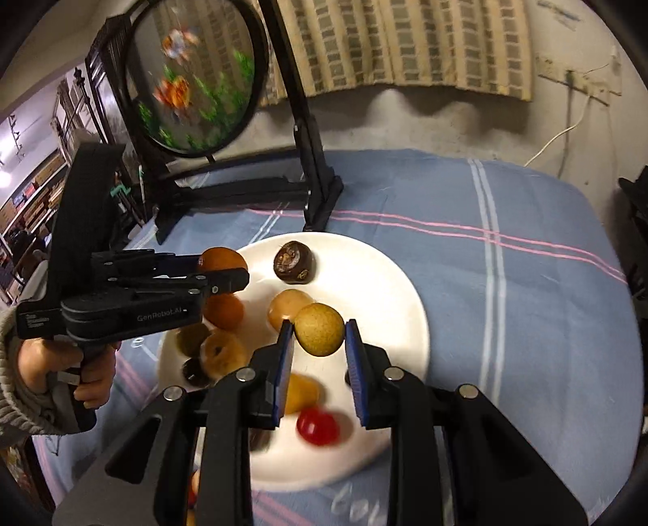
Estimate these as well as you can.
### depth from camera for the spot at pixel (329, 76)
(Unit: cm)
61.4

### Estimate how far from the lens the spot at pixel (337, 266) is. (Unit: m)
0.257

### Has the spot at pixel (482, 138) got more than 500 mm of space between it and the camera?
yep

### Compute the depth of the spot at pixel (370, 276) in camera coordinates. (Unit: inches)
9.1

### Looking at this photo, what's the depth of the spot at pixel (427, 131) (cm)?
74.8

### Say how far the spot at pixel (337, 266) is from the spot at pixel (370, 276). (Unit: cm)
4.0

